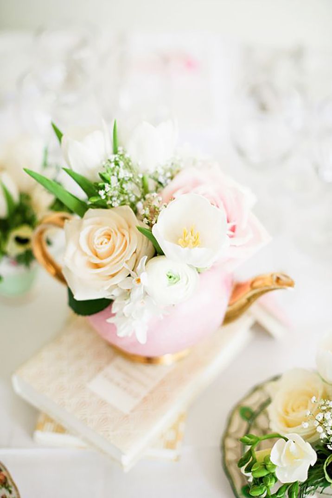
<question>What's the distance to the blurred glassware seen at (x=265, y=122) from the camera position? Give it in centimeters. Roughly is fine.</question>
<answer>101 centimeters</answer>
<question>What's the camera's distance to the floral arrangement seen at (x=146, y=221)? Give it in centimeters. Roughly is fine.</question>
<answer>62 centimeters</answer>
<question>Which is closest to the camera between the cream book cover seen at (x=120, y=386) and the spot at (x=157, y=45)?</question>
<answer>the cream book cover seen at (x=120, y=386)</answer>
